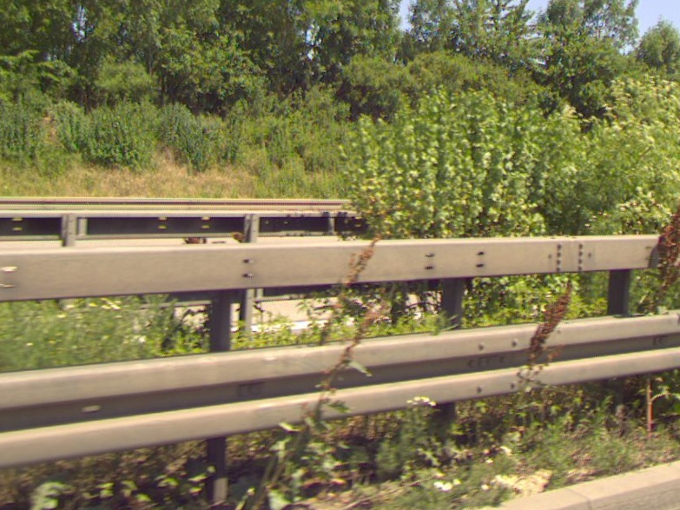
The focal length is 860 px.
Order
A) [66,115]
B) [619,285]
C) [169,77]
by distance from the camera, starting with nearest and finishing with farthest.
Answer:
[619,285], [66,115], [169,77]

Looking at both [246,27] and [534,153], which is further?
[246,27]

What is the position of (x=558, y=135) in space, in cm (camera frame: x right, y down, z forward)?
(186, -98, 730)

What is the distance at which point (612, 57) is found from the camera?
4285 cm

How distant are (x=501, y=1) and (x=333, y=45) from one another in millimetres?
11563

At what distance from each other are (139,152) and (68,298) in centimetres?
2498

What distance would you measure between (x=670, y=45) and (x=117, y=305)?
47902 millimetres

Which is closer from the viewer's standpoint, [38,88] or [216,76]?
[38,88]

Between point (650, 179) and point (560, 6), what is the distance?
4000cm

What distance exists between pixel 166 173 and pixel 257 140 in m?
4.87

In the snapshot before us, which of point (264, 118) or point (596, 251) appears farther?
point (264, 118)

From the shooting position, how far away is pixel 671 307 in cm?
503

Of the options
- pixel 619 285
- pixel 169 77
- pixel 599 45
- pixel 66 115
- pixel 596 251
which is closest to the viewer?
pixel 596 251

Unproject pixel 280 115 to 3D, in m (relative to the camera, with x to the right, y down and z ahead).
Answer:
(-2.28, -5.01, 31.71)

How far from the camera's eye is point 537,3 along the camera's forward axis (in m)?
44.3

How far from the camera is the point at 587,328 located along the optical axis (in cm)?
462

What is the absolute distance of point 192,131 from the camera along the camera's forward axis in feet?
94.8

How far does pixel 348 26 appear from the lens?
35.0m

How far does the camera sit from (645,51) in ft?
151

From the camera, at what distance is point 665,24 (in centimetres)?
4681

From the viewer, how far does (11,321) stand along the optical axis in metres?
3.93

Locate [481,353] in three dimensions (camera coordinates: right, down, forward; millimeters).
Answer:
(697, 459, 4319)

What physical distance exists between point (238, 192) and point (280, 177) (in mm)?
1790
